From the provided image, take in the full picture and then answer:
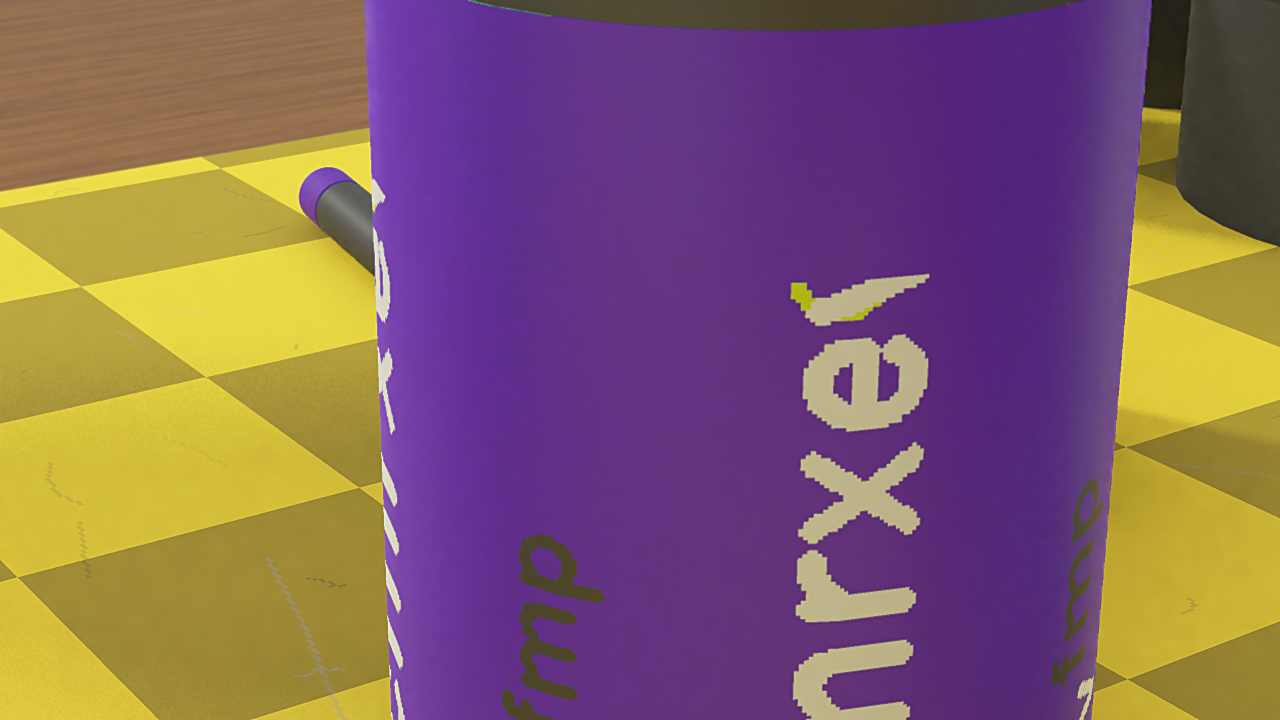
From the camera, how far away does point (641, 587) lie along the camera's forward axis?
0.19 metres

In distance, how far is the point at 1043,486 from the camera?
199 millimetres

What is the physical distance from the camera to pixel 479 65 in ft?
0.61

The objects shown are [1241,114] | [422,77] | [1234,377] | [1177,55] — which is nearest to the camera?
[422,77]

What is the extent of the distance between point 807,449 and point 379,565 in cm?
11.3

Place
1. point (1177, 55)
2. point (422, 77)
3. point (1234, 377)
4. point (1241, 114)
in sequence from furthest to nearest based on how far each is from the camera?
point (1177, 55) → point (1241, 114) → point (1234, 377) → point (422, 77)

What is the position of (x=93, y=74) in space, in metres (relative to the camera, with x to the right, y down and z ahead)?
(-0.709, -0.371, 3.144)

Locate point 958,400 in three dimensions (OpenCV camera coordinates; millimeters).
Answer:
(25, 3, 190)

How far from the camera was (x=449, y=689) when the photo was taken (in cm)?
20.9

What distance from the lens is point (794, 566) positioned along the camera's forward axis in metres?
0.19

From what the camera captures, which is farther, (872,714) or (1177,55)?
(1177,55)

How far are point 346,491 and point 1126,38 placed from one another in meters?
0.15

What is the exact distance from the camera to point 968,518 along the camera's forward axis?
194mm

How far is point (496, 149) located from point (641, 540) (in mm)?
33

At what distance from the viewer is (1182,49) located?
0.47 metres

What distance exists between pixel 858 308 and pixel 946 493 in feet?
0.06

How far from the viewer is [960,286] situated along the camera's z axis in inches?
7.33

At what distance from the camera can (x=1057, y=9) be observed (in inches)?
7.19

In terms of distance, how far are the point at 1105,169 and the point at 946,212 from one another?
18mm

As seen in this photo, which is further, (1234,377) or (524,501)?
(1234,377)

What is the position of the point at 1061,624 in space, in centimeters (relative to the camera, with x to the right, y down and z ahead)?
(3.6, 2.3, 20.8)

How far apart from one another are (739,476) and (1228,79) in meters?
0.24

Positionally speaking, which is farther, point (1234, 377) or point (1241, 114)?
point (1241, 114)
